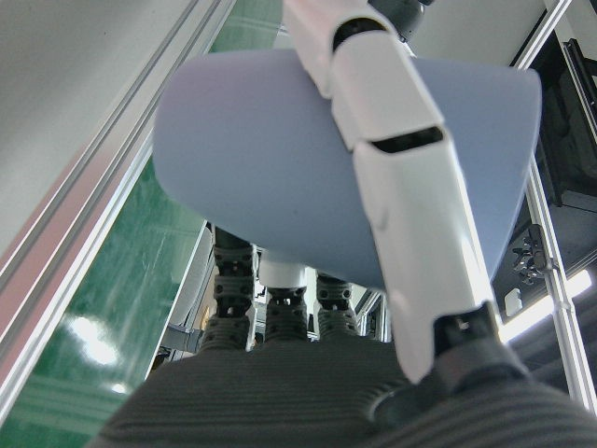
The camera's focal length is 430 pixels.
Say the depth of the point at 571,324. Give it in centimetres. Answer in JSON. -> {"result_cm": 84.2}
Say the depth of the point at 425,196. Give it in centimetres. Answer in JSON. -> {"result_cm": 7.4}
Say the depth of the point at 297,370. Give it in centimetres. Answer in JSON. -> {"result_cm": 9.7}
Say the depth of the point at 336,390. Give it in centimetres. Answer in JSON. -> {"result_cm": 8.9}
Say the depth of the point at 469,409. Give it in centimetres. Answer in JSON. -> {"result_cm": 6.6}
